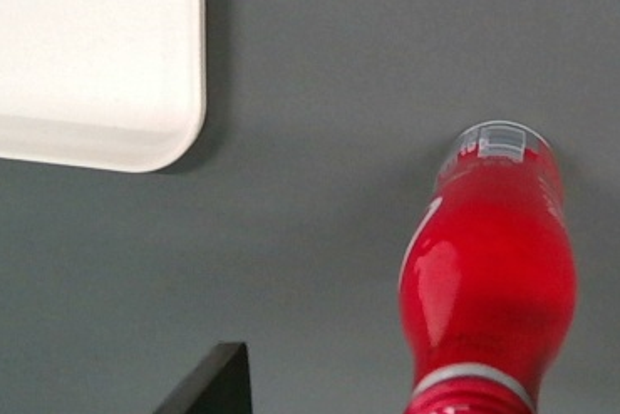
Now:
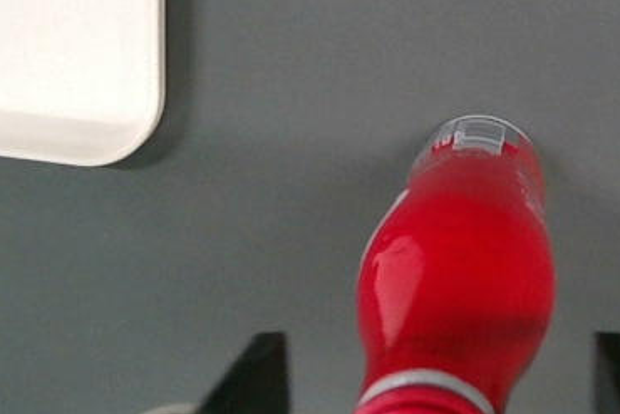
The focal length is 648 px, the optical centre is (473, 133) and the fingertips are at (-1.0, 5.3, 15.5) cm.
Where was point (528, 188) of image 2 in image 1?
[550, 193]
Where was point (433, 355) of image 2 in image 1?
[477, 350]
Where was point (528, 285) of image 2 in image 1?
[554, 286]
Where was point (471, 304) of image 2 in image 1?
[503, 303]
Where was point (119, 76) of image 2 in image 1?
[162, 87]
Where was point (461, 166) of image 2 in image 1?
[488, 174]
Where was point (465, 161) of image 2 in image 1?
[491, 169]
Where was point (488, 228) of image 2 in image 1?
[516, 234]
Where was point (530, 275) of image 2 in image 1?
[555, 276]
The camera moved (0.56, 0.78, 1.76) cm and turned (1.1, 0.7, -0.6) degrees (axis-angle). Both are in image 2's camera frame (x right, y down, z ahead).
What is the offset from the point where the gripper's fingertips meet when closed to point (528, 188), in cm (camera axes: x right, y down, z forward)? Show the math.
In image 1: (550, 193)
Lens distortion: small
Corrected for the turn = (550, 193) rotated by (-1.1, -0.7, 0.6) degrees = (541, 206)
Parallax in y = 206 - 188 = 18 px
Pixels from centre = 206 - 133 = 73 px
Depth = (focal length · move down - pixels from centre · move ahead) / parallax = (648 · 0.78 - 73 · 1.76) / 18 = (505.44 - 128.48) / 18 = 376.96 / 18 = 20.9 cm
Right of the camera = (x - centre x) · depth / focal length = (528 - 473) · 20.9 / 648 = 1.8 cm
Down from the camera = (y - centre y) · depth / focal length = (188 - 133) · 20.9 / 648 = 1.8 cm
From the fingertips = (right, down, depth) - fingertips = (1.8, 1.8, 20.9) - (-1.0, 5.3, 15.5) = (2.8, -3.5, 5.4) cm
Would closing now pinch that exact spot? no
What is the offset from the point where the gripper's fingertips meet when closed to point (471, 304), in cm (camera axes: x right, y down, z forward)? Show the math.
In image 1: (503, 303)
Lens distortion: small
Corrected for the turn = (503, 303) rotated by (-1.1, -0.7, 0.6) degrees = (493, 317)
Parallax in x = 493 - 471 = 22 px
Pixels from centre = 493 - 473 = 20 px
Depth = (focal length · move right - pixels from centre · move ahead) / parallax = (648 · 0.56 - 20 · 1.76) / 22 = (362.88 - 35.2) / 22 = 327.68 / 22 = 14.9 cm
Right of the camera = (x - centre x) · depth / focal length = (471 - 473) · 14.9 / 648 = 0.0 cm
Down from the camera = (y - centre y) · depth / focal length = (304 - 133) · 14.9 / 648 = 3.9 cm
From the fingertips = (right, down, depth) - fingertips = (0.0, 3.9, 14.9) - (-1.0, 5.3, 15.5) = (1.0, -1.4, -0.6) cm
Would closing now pinch that exact spot? maybe
